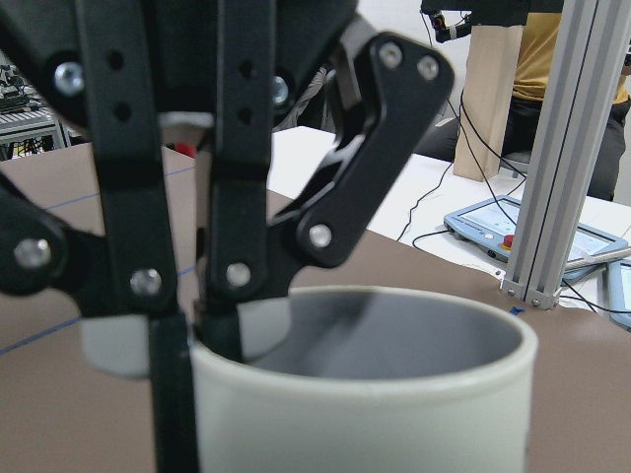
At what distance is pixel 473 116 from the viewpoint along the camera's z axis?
4.013 feet

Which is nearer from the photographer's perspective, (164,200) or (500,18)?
(164,200)

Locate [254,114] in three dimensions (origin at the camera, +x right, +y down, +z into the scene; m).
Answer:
(-0.013, -0.025, 0.096)

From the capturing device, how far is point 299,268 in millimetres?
109

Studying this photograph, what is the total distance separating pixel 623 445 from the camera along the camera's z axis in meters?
0.411

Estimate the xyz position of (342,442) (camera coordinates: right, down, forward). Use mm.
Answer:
(5, 41, 90)

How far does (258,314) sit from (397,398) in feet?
0.117

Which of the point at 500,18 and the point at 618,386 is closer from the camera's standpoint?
the point at 618,386

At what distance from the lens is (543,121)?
19.85 inches

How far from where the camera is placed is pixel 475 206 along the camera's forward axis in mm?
1049

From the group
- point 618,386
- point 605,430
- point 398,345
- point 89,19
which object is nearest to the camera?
point 89,19

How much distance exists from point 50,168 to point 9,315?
2.060 feet

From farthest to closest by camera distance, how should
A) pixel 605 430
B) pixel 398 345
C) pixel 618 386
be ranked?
1. pixel 618 386
2. pixel 605 430
3. pixel 398 345

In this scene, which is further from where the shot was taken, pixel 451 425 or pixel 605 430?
pixel 605 430

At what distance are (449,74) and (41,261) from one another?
0.100 meters

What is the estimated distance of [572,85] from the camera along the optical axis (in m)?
0.472

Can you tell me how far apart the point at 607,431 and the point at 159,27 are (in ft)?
1.663

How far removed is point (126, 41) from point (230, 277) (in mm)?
51

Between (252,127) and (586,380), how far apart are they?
0.519 meters

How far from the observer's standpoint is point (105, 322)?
3.69 inches

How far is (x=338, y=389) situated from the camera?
8.9cm

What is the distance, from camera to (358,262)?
0.699 m

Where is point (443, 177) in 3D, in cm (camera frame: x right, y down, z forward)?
(36.2, -16.2, 129.4)
